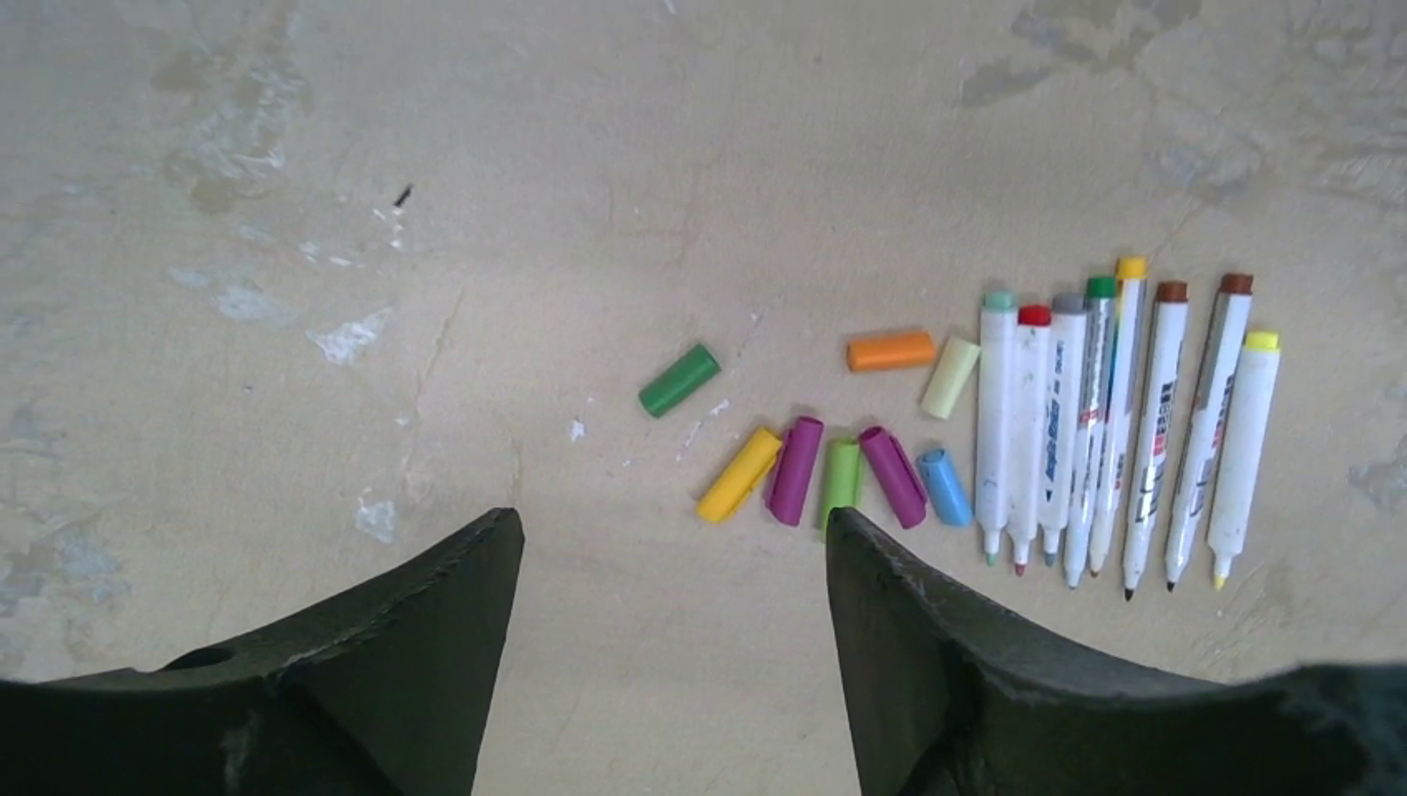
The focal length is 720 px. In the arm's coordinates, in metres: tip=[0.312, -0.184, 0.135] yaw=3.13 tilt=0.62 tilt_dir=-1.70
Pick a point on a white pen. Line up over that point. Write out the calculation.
White pen: pixel (1170, 299)
Going straight down, the gripper lands at: (666, 399)
Error right in the picture ≈ 0.190 m
Error up in the picture ≈ 0.036 m
Picture right, in the arm's axes = (cos(yaw), sin(yaw)) = (cos(3.13), sin(3.13)) = (-1.000, 0.012)
Picture up, in the arm's axes = (-sin(yaw), cos(yaw)) = (-0.012, -1.000)
Move = error right × picture right + error up × picture up = 0.190 × (-1.000, 0.012) + 0.036 × (-0.012, -1.000) = (-0.190, -0.034) m
Goal = tip + move = (0.312, -0.184) + (-0.190, -0.034) = (0.122, -0.218) m
Length of the move = √((-0.190)² + (-0.034)²) = 0.193 m
Lined up already (within 0.02 m)? 0.193 ≥ 0.02, so no
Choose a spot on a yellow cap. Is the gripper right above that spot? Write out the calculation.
Yellow cap: pixel (1130, 269)
Going straight down, the gripper lands at: (666, 399)
Error right in the picture ≈ 0.171 m
Error up in the picture ≈ 0.047 m
Picture right, in the arm's axes = (cos(yaw), sin(yaw)) = (cos(3.13), sin(3.13)) = (-1.000, 0.012)
Picture up, in the arm's axes = (-sin(yaw), cos(yaw)) = (-0.012, -1.000)
Move = error right × picture right + error up × picture up = 0.171 × (-1.000, 0.012) + 0.047 × (-0.012, -1.000) = (-0.172, -0.045) m
Goal = tip + move = (0.312, -0.184) + (-0.172, -0.045) = (0.140, -0.229) m
Length of the move = √((-0.172)² + (-0.045)²) = 0.178 m
Lined up (within 0.02 m)? 0.178 ≥ 0.02, so no
